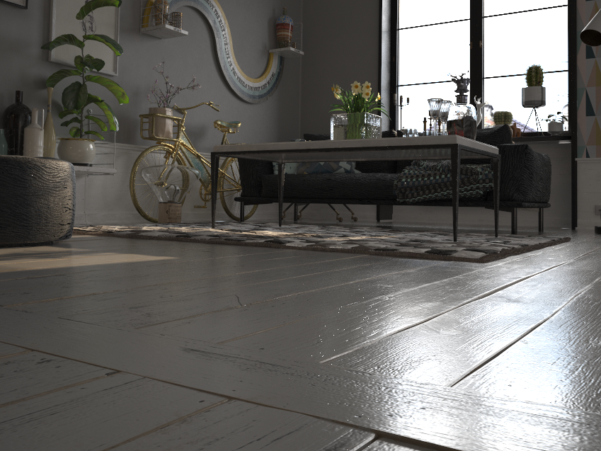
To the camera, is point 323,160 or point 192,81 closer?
point 323,160

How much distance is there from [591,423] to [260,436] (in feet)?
0.97

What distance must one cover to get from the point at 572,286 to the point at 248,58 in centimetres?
485

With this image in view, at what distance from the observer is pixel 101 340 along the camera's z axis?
856 mm

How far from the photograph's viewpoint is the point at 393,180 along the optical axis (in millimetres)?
4390

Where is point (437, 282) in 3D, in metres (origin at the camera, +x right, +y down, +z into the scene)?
(0.33, 0.14, 1.56)

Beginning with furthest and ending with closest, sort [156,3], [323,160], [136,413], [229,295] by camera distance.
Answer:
[156,3] → [323,160] → [229,295] → [136,413]

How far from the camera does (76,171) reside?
160 inches

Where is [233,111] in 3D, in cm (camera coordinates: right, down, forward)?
(-63, -106, 577)

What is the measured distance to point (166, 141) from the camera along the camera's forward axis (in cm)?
481

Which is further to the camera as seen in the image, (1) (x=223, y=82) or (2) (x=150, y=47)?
(1) (x=223, y=82)

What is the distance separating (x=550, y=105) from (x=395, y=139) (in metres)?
34.7

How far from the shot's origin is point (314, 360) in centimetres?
78

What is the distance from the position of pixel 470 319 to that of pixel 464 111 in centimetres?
245

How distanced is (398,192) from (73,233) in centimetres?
213

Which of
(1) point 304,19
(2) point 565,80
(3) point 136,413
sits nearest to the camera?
(3) point 136,413

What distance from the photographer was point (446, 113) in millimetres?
3269

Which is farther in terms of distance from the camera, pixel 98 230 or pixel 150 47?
pixel 150 47

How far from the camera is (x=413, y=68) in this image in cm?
3856

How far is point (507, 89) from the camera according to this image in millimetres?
35616

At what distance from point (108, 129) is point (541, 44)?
3480 centimetres

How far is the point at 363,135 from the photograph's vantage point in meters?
3.39

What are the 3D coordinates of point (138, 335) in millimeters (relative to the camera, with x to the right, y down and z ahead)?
(-227, 153, 887)
